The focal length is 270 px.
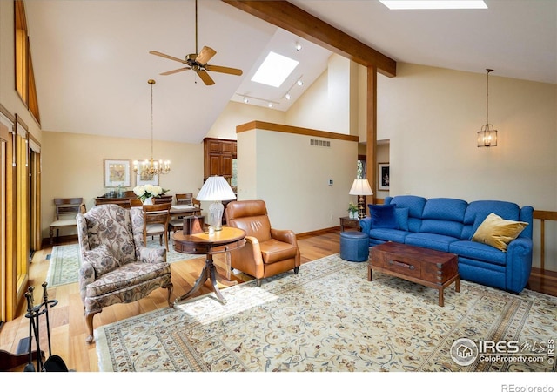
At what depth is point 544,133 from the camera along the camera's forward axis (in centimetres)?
399

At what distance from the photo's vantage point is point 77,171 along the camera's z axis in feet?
19.9

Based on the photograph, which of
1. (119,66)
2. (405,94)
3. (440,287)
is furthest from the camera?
(405,94)

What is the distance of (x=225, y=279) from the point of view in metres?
3.43

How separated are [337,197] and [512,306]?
161 inches

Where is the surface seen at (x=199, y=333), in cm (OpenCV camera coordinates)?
(-69, 121, 234)

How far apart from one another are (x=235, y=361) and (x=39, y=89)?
5758mm

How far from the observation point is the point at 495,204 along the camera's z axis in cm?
379

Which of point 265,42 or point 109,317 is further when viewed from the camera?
point 265,42

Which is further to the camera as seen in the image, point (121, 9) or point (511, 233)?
point (121, 9)

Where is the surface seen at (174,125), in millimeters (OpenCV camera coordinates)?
(-2564, -1749, 6535)

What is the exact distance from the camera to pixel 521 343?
2.16 metres

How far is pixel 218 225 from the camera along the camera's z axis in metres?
3.12

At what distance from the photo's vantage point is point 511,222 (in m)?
3.23

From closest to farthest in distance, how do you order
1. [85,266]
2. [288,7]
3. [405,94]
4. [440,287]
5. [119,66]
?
[85,266], [440,287], [288,7], [119,66], [405,94]

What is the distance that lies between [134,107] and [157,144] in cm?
141

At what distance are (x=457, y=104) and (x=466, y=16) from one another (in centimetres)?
276

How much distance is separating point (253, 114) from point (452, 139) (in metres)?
5.65

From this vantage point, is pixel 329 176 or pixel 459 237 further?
pixel 329 176

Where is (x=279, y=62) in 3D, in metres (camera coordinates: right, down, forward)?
(0.04, -3.68, 7.30)

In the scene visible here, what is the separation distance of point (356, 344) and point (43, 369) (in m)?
2.01

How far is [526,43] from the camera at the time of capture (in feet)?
8.85

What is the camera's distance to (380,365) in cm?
192
